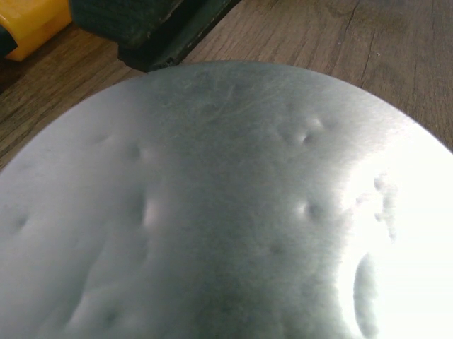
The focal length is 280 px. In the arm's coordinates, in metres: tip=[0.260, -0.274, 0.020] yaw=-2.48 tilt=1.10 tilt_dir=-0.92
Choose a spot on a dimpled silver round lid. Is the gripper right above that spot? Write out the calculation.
Dimpled silver round lid: pixel (248, 200)
Going straight down, the gripper lands at: (231, 272)
Gap right in the picture ≈ 0.002 m
Gap up in the picture ≈ -0.008 m (as if seen from straight overhead; perspective puts the point's pixel above the landing spot)
Picture right, in the arm's axes = (cos(yaw), sin(yaw)) = (cos(-2.48), sin(-2.48)) = (-0.789, -0.614)
Picture up, in the arm's axes = (-sin(yaw), cos(yaw)) = (0.614, -0.789)
Move = gap right × picture right + gap up × picture up = 0.002 × (-0.789, -0.614) + (-0.008) × (0.614, -0.789) = (-0.006, 0.005) m
Target = tip + move = (0.260, -0.274) + (-0.006, 0.005) = (0.254, -0.269) m
Length of the move = √((-0.006)² + 0.005²) = 0.008 m
Lined up (within 0.02 m)? 0.008 < 0.02, so yes
